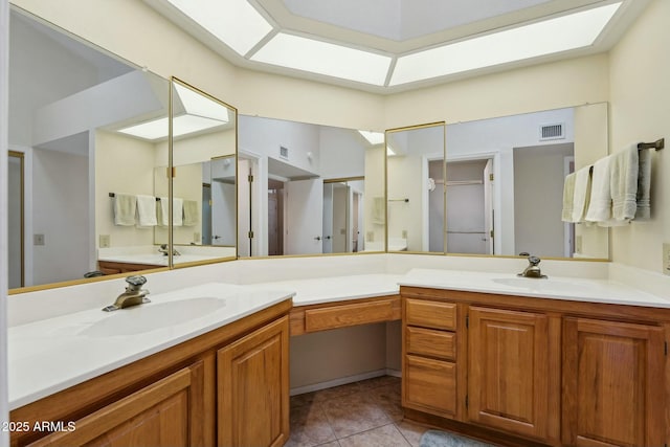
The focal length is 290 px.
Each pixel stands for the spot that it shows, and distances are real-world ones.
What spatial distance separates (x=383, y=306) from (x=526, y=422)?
0.92 metres

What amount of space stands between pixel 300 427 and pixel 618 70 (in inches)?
114

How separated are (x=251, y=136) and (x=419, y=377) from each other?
6.21 feet

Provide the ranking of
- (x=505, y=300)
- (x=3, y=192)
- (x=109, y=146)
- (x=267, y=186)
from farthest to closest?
(x=267, y=186) → (x=505, y=300) → (x=109, y=146) → (x=3, y=192)

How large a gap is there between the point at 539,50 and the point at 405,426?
250 cm

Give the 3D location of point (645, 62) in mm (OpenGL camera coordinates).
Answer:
(1598, 830, -1514)

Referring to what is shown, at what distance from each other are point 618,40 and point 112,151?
2.82 m

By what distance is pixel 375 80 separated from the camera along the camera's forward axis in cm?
221

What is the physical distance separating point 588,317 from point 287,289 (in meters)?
1.60

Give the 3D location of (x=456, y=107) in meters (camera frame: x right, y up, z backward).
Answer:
(0.92, 0.87, -2.21)

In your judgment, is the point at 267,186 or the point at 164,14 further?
the point at 267,186

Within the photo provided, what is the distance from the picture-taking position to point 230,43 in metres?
1.76

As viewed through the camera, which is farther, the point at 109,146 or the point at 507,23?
the point at 507,23

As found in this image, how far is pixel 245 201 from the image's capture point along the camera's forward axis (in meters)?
2.01

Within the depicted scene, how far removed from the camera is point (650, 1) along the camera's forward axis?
1457 millimetres

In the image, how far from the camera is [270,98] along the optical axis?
210cm

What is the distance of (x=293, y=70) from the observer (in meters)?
2.04

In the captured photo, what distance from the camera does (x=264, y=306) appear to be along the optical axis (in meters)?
1.30

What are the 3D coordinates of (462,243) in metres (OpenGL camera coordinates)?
(0.95, -0.15, -2.20)

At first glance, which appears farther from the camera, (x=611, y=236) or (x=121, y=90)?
(x=611, y=236)

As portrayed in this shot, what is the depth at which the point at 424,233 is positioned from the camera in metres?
2.32

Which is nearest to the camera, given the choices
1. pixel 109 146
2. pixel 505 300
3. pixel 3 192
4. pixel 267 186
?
pixel 3 192

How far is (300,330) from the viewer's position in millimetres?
1617
